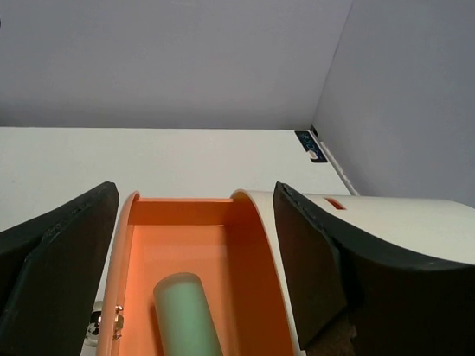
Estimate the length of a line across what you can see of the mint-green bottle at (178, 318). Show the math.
Actual size ≈ 3.2 cm
Endpoints: (158, 322), (209, 312)
Size in the image = sqrt((209 - 158)^2 + (322 - 312)^2) = 52 px
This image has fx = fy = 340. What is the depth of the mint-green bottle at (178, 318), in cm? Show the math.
Depth = focal length * actual size / size in the image = 340 * 3.2 / 52 = 20.9 cm
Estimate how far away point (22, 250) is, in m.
0.08
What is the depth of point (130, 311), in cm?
21.4
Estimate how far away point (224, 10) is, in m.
0.61
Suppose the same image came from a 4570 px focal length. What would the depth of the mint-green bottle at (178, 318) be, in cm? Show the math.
Depth = focal length * actual size / size in the image = 4570 * 3.2 / 52 = 281.2 cm
